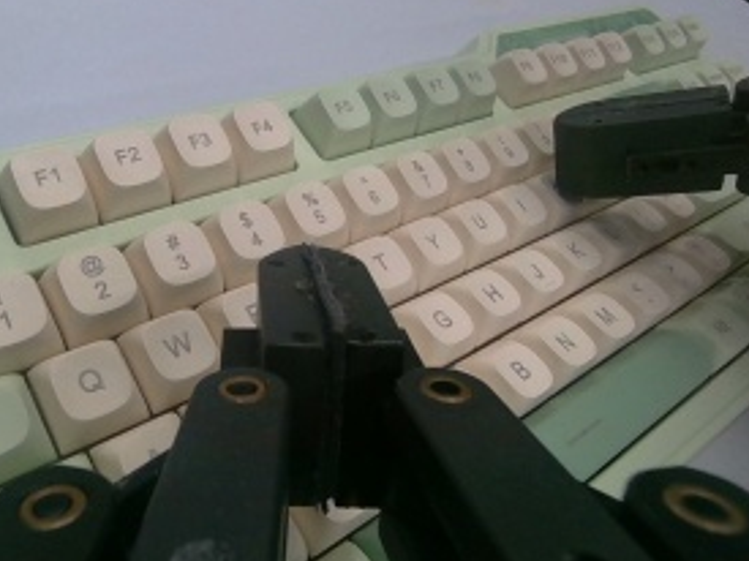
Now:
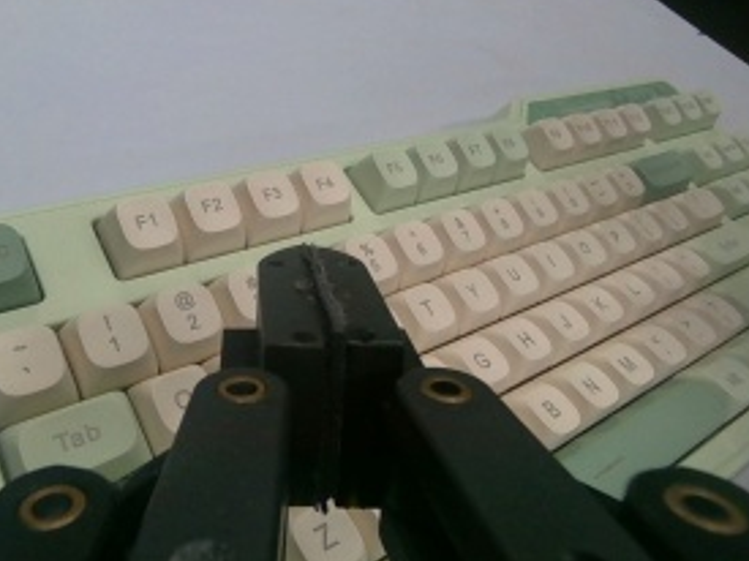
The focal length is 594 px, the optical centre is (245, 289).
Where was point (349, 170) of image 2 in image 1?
[294, 112]
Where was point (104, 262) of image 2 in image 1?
[3, 227]
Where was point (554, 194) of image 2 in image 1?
[525, 132]
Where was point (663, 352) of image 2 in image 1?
[644, 301]
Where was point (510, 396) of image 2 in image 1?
[475, 357]
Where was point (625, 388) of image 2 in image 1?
[602, 342]
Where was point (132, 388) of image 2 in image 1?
[31, 370]
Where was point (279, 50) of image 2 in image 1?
out of view
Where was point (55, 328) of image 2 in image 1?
out of view
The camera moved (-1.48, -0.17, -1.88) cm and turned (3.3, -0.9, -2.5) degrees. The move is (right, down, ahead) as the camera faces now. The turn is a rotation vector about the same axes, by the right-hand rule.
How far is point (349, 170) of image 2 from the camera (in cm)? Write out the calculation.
Match in image 1: (294, 112)
Lens distortion: small
Corrected for the turn = (294, 112) rotated by (-3.3, 0.9, 2.5) degrees = (309, 151)
Disparity in x = 309 − 349 = -40 px
Pixels from centre = 309 − 245 = 64 px
Depth = (focal length × move right − pixels from centre × move ahead) / disparity = (594 × (-1.48) − 64 × (-1.88)) / (-40) = (-879.12 − (-120.32)) / (-40) = -758.8 / (-40) = 19.0 cm
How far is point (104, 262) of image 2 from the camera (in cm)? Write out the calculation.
Match in image 1: (3, 227)
Lens distortion: small
Corrected for the turn = (3, 227) rotated by (-3.3, 0.9, 2.5) degrees = (17, 252)
Disparity in x = 17 − 104 = -87 px
Pixels from centre = 17 − 245 = -228 px
Depth = (focal length × move right − pixels from centre × move ahead) / disparity = (594 × (-1.48) − (-228) × (-1.88)) / (-87) = (-879.12 − 428.64) / (-87) = -1307.76 / (-87) = 15.0 cm
